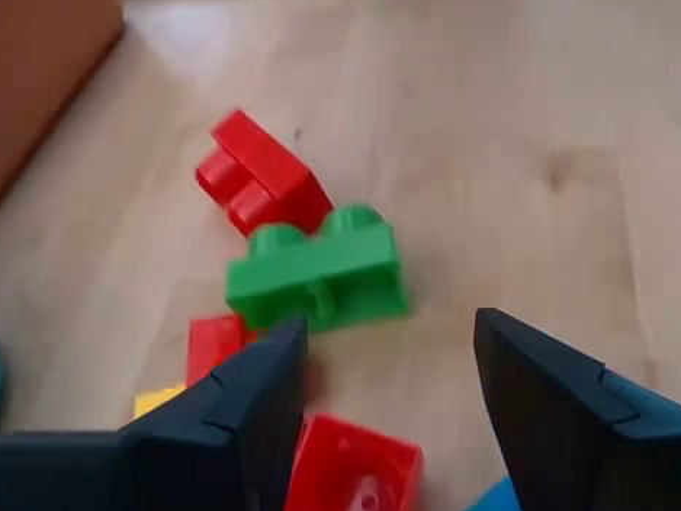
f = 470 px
> Okay, the spot at x=105, y=124 versus the spot at x=479, y=334: which one's closer to the camera?
spot at x=479, y=334
> Is the spot at x=382, y=398 at less than 6.8cm from the camera? Answer yes or no.
No
> how far is the spot at x=32, y=102 from the spot at x=667, y=113 in real life
In cm, please.
34.5
> Estimate the distance from the camera to the spot at x=28, y=404. In cm, please.
19.8
